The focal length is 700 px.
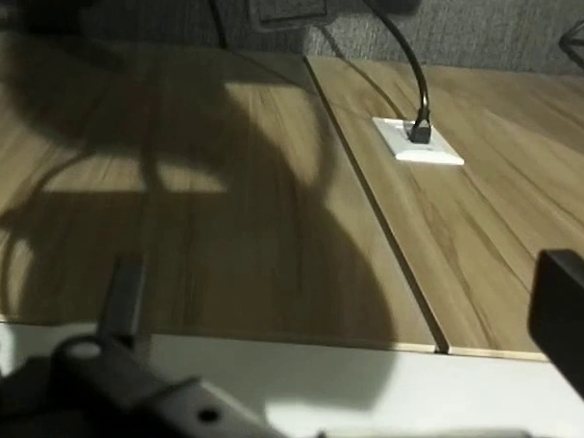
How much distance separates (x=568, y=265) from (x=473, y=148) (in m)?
0.827

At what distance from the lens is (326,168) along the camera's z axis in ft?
2.688

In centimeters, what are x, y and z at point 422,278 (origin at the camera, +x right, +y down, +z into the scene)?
(11.1, 5.1, 62.6)

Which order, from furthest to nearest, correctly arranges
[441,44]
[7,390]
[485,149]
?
[441,44], [485,149], [7,390]

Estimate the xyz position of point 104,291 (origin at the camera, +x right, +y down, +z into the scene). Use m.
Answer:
(-0.144, 0.056, 0.530)

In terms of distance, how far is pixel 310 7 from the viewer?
0.404 metres

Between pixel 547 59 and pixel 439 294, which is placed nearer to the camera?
pixel 439 294

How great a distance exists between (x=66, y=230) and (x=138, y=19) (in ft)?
2.355

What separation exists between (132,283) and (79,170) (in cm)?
61.0

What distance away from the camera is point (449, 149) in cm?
93.3

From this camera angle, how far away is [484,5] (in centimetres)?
134.5

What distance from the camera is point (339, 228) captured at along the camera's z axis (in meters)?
0.690

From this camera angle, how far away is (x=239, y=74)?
1131 mm

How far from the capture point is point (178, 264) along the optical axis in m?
0.584

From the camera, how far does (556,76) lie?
4.623 feet

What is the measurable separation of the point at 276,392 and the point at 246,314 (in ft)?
0.259

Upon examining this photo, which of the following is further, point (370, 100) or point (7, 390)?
point (370, 100)

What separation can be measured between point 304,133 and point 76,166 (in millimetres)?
313

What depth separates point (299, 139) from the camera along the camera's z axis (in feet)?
2.926

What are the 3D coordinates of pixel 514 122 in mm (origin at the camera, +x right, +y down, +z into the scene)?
(328, -145, 1089)

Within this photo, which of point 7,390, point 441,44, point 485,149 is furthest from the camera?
point 441,44

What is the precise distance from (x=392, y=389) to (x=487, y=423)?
0.064 meters
